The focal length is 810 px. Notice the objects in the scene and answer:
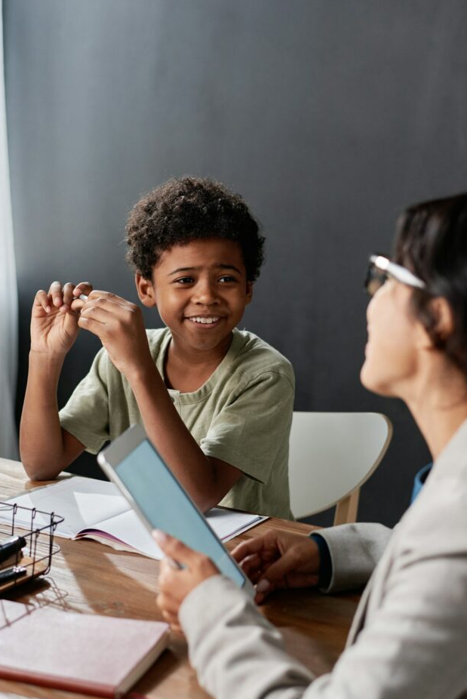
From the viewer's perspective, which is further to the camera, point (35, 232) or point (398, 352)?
point (35, 232)

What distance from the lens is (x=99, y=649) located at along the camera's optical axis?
2.79ft

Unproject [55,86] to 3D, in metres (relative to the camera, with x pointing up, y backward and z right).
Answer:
(0.96, -2.96, -0.65)

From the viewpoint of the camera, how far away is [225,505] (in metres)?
1.56

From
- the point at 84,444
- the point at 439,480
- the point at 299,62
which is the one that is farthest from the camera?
the point at 299,62

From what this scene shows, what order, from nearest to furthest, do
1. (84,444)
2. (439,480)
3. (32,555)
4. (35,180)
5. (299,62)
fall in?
(439,480) < (32,555) < (84,444) < (299,62) < (35,180)

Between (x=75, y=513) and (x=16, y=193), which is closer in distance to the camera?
(x=75, y=513)

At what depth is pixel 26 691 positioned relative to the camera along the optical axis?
2.62 feet

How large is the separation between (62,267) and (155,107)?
0.68 meters

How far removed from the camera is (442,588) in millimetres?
611

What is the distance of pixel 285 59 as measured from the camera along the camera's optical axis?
8.52ft

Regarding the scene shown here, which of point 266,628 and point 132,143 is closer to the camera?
point 266,628

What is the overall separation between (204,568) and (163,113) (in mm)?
2289

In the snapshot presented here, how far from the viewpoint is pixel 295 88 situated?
259 cm

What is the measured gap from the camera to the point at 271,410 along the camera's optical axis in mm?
1544

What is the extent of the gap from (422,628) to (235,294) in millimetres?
1077

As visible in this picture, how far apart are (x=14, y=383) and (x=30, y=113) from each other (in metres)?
1.01

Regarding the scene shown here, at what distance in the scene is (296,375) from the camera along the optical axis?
8.85ft

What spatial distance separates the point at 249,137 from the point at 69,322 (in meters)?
1.32

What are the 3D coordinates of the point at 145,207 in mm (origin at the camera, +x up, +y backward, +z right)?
(302, -1735, -187)

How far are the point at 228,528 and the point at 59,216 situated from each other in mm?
2007

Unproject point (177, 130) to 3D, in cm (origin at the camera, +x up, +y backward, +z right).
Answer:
(75, -279, -19)

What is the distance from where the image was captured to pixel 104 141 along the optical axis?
2913 millimetres
